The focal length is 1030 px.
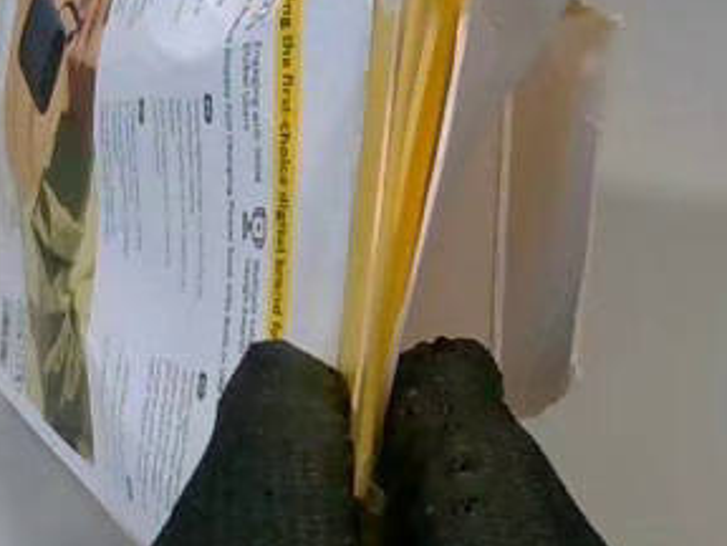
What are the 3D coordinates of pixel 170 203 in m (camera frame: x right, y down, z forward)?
(-0.030, -0.010, 0.154)

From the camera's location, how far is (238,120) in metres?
0.138

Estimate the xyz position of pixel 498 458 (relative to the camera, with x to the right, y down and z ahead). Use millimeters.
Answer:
(10, 14, 76)

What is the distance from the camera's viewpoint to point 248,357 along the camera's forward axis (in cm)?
10.5

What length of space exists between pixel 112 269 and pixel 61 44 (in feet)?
0.159

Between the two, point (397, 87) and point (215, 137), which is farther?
point (215, 137)

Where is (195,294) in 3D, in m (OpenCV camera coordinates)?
(-0.025, 0.003, 0.148)

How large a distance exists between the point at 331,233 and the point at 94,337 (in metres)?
0.075

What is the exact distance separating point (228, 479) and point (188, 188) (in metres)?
0.083

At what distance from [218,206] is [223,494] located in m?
0.076

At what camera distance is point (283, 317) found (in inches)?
5.03

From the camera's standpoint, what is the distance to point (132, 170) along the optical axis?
0.165 metres

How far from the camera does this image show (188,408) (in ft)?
0.490

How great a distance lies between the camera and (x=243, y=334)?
137 millimetres

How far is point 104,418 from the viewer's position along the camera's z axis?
0.173 meters

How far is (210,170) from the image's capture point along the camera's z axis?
0.471 feet

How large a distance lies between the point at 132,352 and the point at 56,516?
86 millimetres

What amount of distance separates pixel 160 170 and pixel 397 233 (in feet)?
0.226

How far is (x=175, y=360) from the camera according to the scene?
0.153 metres
